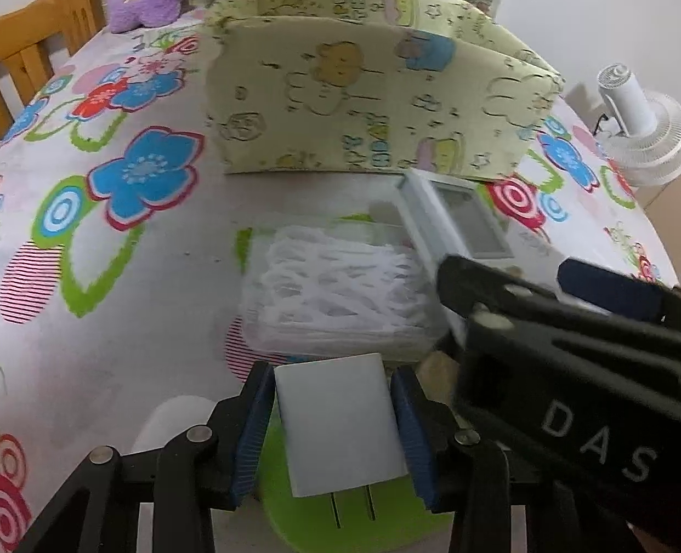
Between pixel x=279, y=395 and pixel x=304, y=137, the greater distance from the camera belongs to pixel x=304, y=137.
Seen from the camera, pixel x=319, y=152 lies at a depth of 179 mm.
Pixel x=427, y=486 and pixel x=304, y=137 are 165 mm apart.
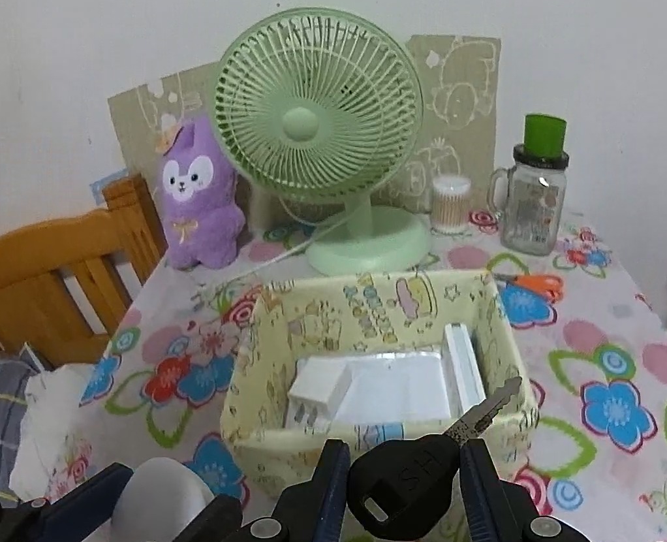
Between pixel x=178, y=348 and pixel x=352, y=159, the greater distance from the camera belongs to pixel x=178, y=348.
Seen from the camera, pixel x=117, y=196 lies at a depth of 599 mm.
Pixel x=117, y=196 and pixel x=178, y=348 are 318 mm apart.
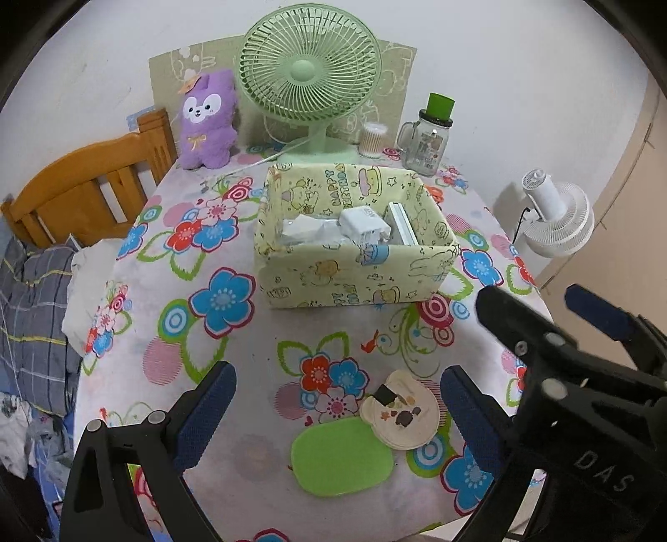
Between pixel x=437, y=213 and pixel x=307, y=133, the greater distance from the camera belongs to pixel x=307, y=133.
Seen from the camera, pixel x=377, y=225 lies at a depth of 314 mm.
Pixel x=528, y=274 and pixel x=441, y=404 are 310 mm apart.
